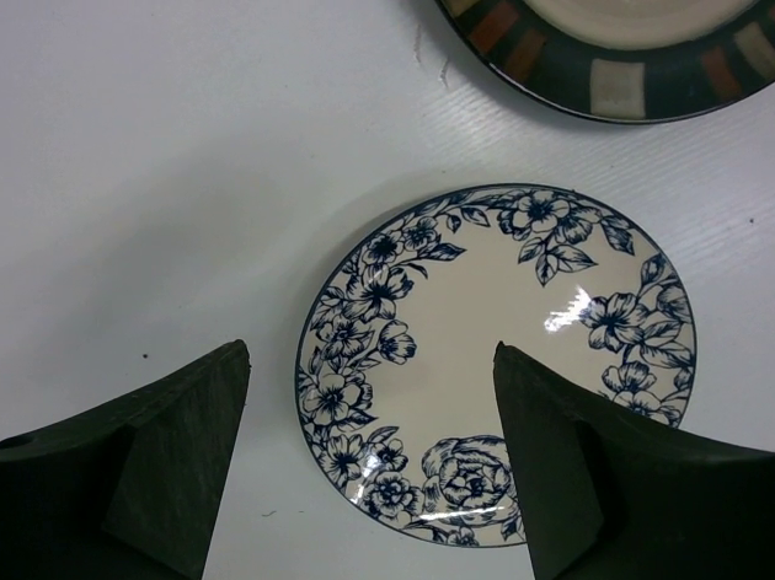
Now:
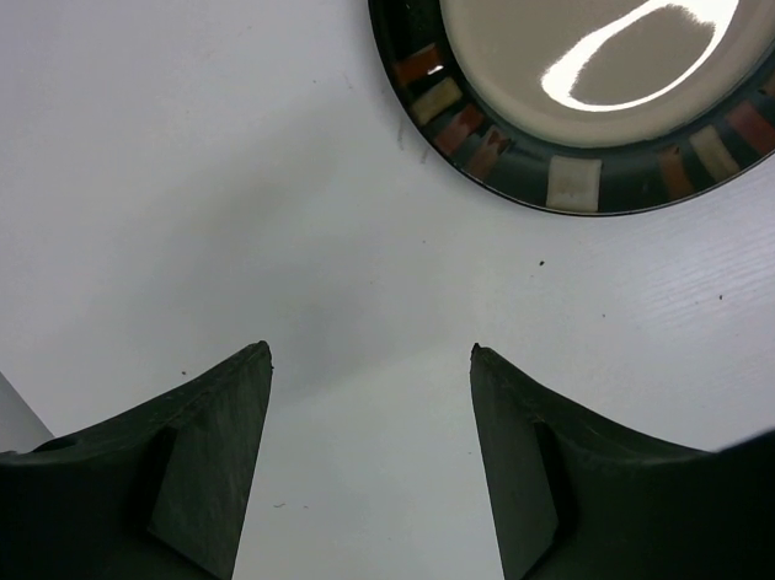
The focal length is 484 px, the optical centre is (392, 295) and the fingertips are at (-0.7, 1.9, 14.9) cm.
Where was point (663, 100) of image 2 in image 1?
out of view
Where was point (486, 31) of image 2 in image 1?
out of view
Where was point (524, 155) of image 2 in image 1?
[564, 57]
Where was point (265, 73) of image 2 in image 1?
out of view
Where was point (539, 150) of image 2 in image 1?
[579, 53]
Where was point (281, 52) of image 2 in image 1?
out of view
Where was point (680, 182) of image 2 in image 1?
[728, 84]
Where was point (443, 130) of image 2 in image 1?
[477, 27]
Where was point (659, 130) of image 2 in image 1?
[702, 30]
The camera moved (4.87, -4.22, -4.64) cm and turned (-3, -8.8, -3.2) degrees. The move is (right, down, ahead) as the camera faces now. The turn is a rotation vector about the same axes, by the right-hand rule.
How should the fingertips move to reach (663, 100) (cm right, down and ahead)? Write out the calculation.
Same point in image 1: out of view, so can't triangulate
Depth by eye ~ 23.0 cm
Right of the camera ~ 13.1 cm
Down from the camera ~ -9.4 cm
Offset = (right, down, depth) - fingertips = (13.1, -9.4, 23.0) - (-0.7, 1.9, 14.9) = (13.8, -11.3, 8.1) cm
Would the fingertips close on that exact spot? no
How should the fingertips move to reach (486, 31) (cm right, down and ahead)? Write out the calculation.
Same point in image 1: out of view, so can't triangulate
Depth by eye ~ 23.1 cm
Right of the camera ~ 4.6 cm
Down from the camera ~ -12.8 cm
Offset = (right, down, depth) - fingertips = (4.6, -12.8, 23.1) - (-0.7, 1.9, 14.9) = (5.3, -14.7, 8.2) cm
Would the fingertips close on that exact spot? no
